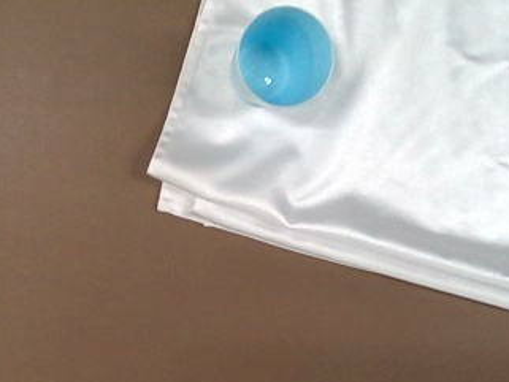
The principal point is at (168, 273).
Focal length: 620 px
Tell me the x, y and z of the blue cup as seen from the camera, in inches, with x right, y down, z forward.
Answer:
[3.7, -7.1, 19.7]
